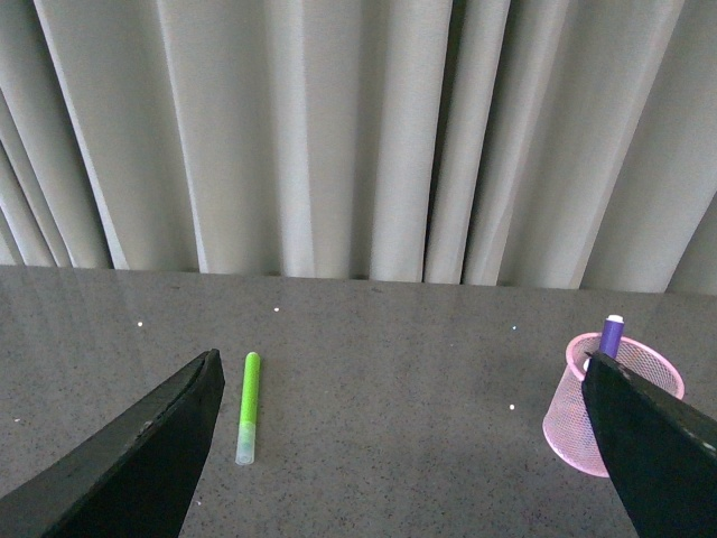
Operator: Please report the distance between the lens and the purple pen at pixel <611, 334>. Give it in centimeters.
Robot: 39.2 centimeters.
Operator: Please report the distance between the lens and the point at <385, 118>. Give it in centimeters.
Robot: 55.4 centimeters.
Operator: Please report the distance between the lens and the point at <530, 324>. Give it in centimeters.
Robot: 59.1 centimeters.
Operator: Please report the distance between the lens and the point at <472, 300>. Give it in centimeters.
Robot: 63.2 centimeters.
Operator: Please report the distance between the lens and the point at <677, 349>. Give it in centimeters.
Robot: 56.1 centimeters.
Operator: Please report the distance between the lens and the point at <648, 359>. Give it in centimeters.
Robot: 39.6 centimeters.
